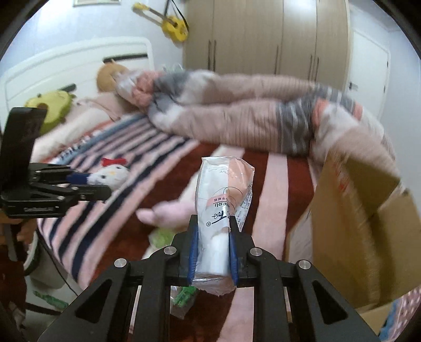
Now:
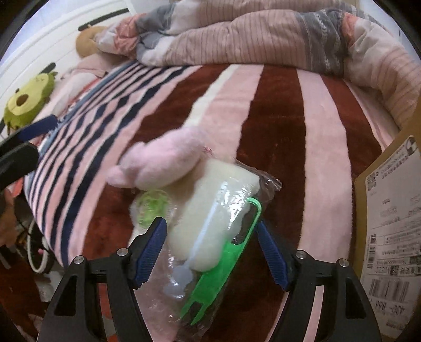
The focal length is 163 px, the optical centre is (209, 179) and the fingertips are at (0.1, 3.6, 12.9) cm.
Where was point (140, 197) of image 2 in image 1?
[156, 231]
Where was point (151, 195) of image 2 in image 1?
[165, 232]
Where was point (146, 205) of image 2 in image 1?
[159, 237]
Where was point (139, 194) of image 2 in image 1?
[156, 230]
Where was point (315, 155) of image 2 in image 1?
[262, 220]
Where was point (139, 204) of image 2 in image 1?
[156, 235]
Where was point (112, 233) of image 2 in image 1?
[129, 251]
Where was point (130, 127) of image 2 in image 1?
[145, 184]
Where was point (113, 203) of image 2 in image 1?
[132, 232]
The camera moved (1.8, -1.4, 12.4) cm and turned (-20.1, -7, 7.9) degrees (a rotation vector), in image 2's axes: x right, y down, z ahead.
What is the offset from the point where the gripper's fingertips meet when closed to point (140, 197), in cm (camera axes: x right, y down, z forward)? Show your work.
In image 1: (156, 231)
Lens distortion: small
Corrected for the turn = (156, 231) rotated by (20.1, 7, -7.9) degrees = (183, 177)
Disparity in x = 183 - 140 = 43 px
Pixels from centre = 183 - 209 = -26 px
Depth = (focal length * move right - pixels from centre * move ahead) / disparity = (163 * 1.8 - (-26) * 12.4) / 43 = (293.4 - (-322.4)) / 43 = 615.8 / 43 = 14.3 cm
Right of the camera ≈ -6.6 cm
Down from the camera ≈ 1.7 cm
Offset = (right, down, depth) - fingertips = (-6.6, 1.7, 14.3) - (0.1, 3.6, 12.9) = (-6.7, -1.9, 1.4) cm
If I closed now, would that point be between the fingertips? no
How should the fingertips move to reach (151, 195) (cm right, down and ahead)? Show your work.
In image 1: (165, 232)
Lens distortion: small
Corrected for the turn = (165, 232) rotated by (20.1, 7, -7.9) degrees = (191, 176)
Disparity in x = 191 - 151 = 40 px
Pixels from centre = 191 - 209 = -18 px
Depth = (focal length * move right - pixels from centre * move ahead) / disparity = (163 * 1.8 - (-18) * 12.4) / 40 = (293.4 - (-223.2)) / 40 = 516.6 / 40 = 12.9 cm
Right of the camera ≈ -4.9 cm
Down from the camera ≈ 1.3 cm
Offset = (right, down, depth) - fingertips = (-4.9, 1.3, 12.9) - (0.1, 3.6, 12.9) = (-5.0, -2.3, 0.0) cm
If I closed now, would that point be between the fingertips? no
